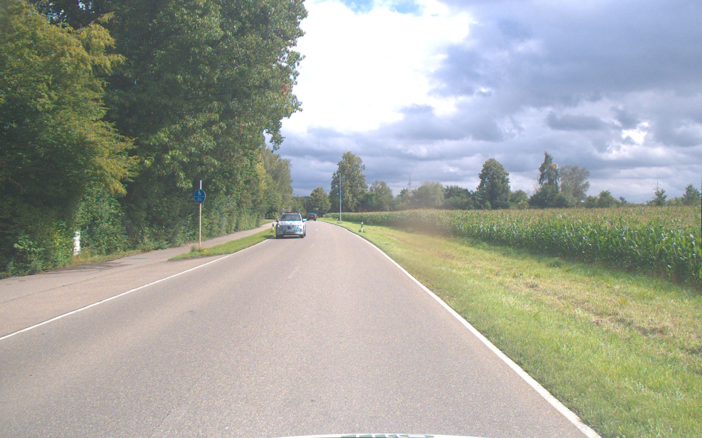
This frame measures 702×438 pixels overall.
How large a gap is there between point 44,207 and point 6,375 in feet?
51.8

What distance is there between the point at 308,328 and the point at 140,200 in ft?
78.7

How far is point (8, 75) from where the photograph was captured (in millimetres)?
16449

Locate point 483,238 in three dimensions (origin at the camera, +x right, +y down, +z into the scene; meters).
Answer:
(7.66, 1.34, 35.54)

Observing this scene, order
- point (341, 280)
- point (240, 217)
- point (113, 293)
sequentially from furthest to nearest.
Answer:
point (240, 217)
point (341, 280)
point (113, 293)

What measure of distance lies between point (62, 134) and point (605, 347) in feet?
55.0

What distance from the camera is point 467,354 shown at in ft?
21.9

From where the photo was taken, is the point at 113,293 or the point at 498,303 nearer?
the point at 498,303

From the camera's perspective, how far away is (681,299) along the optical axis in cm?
1185

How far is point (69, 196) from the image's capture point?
20054mm

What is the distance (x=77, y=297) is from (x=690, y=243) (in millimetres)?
15744

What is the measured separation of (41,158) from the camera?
18029 mm

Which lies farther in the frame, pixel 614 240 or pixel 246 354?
pixel 614 240

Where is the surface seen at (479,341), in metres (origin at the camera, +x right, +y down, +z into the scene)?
(1.51, 1.49, 7.27)

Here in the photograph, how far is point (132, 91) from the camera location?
27162 millimetres

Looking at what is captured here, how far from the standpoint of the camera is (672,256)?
52.5 feet

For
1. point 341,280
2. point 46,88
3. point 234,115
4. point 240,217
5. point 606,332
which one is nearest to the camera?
point 606,332

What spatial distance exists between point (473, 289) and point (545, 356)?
19.6ft

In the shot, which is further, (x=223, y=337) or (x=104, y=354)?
(x=223, y=337)

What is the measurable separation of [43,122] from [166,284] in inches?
334

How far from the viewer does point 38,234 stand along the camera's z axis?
1910cm

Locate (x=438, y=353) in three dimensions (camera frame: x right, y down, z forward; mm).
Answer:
(926, 1483, 6660)

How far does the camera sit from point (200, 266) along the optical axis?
18.6 metres
